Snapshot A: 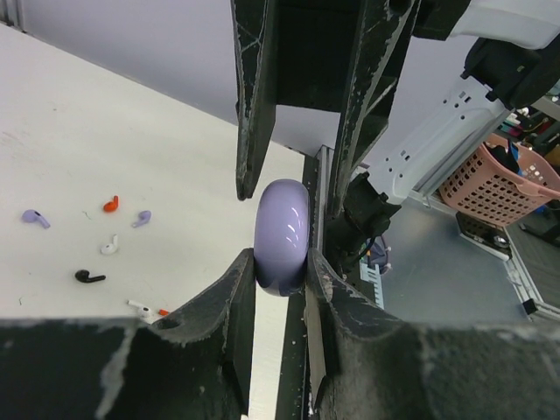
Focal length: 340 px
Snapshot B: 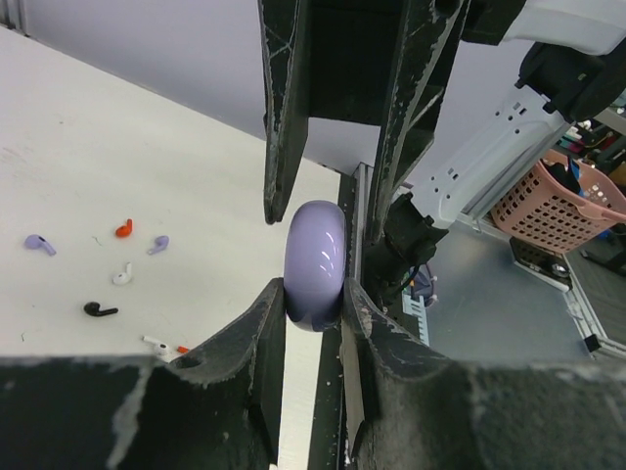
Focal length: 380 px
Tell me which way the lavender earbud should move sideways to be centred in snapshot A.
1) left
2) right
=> 2) right
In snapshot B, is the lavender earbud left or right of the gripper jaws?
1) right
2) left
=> 2) left
